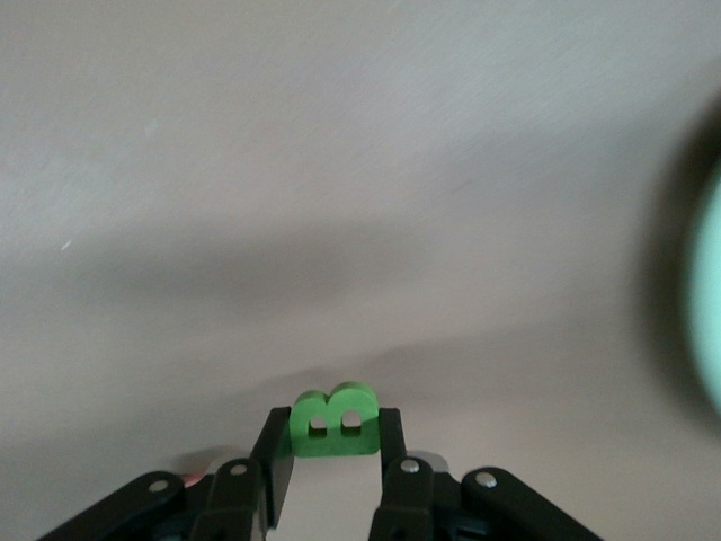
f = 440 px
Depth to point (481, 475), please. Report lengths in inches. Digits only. 4.3
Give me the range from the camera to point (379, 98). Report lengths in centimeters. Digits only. 16.9
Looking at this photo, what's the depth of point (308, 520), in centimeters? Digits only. 20.8
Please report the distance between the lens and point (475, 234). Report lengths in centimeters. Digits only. 18.2
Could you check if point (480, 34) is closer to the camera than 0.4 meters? yes
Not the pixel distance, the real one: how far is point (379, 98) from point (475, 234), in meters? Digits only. 0.067
